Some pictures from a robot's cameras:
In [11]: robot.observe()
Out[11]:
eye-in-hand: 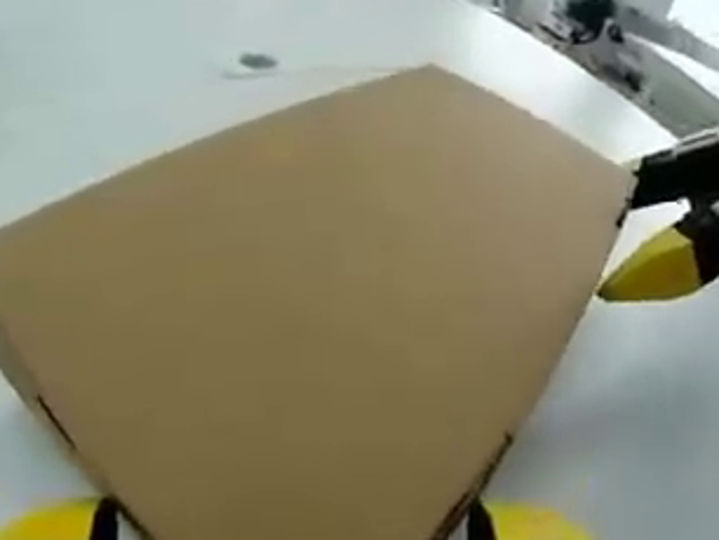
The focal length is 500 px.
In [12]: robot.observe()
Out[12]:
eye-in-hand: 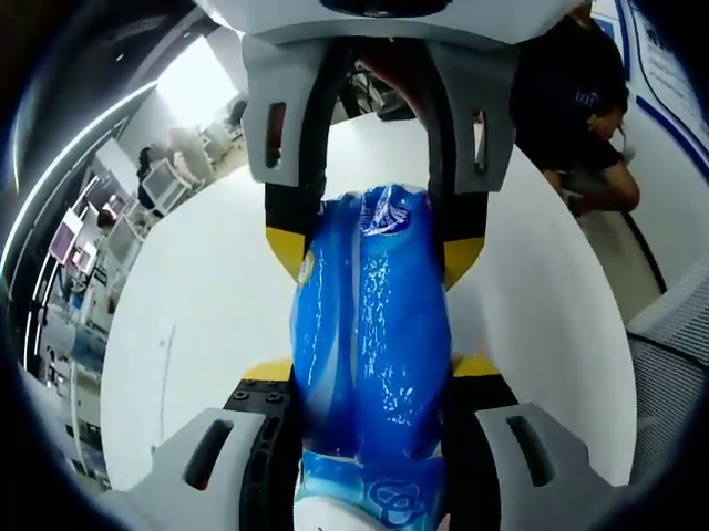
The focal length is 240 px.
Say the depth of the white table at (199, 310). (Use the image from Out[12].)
27.4 cm
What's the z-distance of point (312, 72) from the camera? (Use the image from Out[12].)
5.7 cm
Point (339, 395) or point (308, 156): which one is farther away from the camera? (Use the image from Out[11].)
point (308, 156)
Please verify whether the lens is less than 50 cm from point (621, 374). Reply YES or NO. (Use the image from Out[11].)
YES
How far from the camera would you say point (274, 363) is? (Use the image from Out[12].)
9.2 cm
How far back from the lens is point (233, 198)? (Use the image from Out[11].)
16.1 cm
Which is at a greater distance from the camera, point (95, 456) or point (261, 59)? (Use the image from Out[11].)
point (261, 59)
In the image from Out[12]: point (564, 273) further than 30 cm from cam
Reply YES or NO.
NO
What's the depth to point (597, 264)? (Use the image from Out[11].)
18.8 cm
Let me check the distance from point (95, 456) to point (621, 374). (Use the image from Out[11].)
29.9 cm
